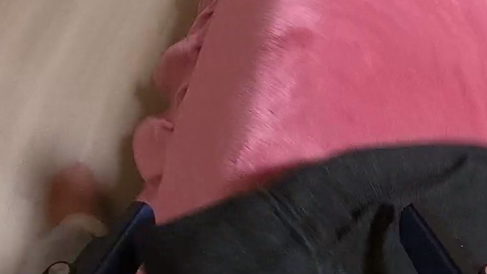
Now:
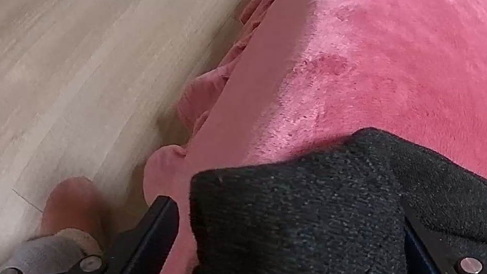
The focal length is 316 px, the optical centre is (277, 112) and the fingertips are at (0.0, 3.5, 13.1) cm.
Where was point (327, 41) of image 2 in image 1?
[293, 13]
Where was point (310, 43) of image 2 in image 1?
[276, 16]
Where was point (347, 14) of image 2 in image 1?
out of view
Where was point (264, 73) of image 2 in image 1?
[238, 47]
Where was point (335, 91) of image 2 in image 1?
[306, 64]
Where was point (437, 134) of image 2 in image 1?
[403, 90]
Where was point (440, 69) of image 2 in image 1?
[404, 26]
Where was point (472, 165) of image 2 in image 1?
[438, 118]
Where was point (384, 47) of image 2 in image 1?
[348, 13]
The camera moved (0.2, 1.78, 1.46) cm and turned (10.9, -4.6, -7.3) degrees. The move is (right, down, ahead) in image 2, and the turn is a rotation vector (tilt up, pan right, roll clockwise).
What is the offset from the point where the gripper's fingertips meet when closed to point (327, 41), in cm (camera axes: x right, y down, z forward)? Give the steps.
Match in image 1: (293, 13)
Lens distortion: small
Without the rotation = (293, 13) rotated by (-10.9, 4.6, 7.3) degrees = (326, 80)
Parallax in y = 80 - 41 = 39 px
Pixels from centre = 80 - 112 = -32 px
Depth = (focal length * move down - pixels from centre * move ahead) / parallax = (316 * 1.78 - (-32) * 1.46) / 39 = (562.48 - (-46.72)) / 39 = 609.2 / 39 = 15.6 cm
Right of the camera = (x - centre x) * depth / focal length = (327 - 277) * 15.6 / 316 = 2.5 cm
Down from the camera = (y - centre y) * depth / focal length = (41 - 112) * 15.6 / 316 = -3.5 cm
Offset = (right, down, depth) - fingertips = (2.5, -3.5, 15.6) - (0.0, 3.5, 13.1) = (2.5, -7.0, 2.5) cm
Between the fingers? no
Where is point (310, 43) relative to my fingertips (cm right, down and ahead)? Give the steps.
Match in image 1: (276, 16)
Lens distortion: small
Without the rotation = (276, 16) rotated by (-10.9, 4.6, 7.3) degrees = (309, 81)
Parallax in y = 81 - 43 = 38 px
Pixels from centre = 81 - 112 = -31 px
Depth = (focal length * move down - pixels from centre * move ahead) / parallax = (316 * 1.78 - (-31) * 1.46) / 38 = (562.48 - (-45.26)) / 38 = 607.74 / 38 = 16.0 cm
Right of the camera = (x - centre x) * depth / focal length = (310 - 277) * 16.0 / 316 = 1.7 cm
Down from the camera = (y - centre y) * depth / focal length = (43 - 112) * 16.0 / 316 = -3.5 cm
Offset = (right, down, depth) - fingertips = (1.7, -3.5, 16.0) - (0.0, 3.5, 13.1) = (1.7, -7.0, 2.9) cm
Between the fingers? no
